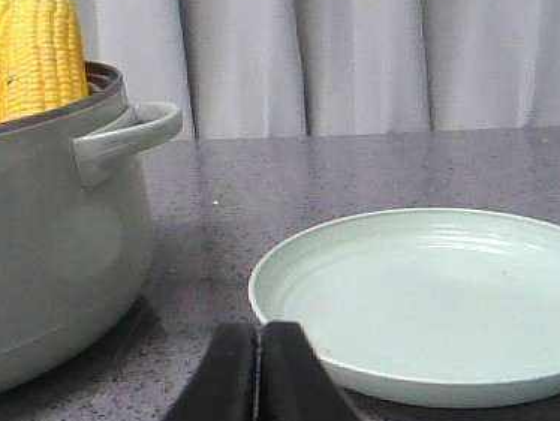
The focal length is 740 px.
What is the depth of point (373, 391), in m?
0.32
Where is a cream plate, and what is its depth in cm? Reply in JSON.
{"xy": [425, 306], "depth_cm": 40.4}
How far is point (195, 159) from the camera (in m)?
0.74
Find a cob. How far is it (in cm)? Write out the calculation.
Location: (45, 51)
Edges: (10, 35), (81, 43)
Apparent span = sqrt((81 - 10)**2 + (43 - 35)**2) = 71 px
True span ~ 3.9 cm
Distance = focal length * true span / apparent span = 740 * 3.9 / 71 = 40.6 cm
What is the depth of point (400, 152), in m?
0.71
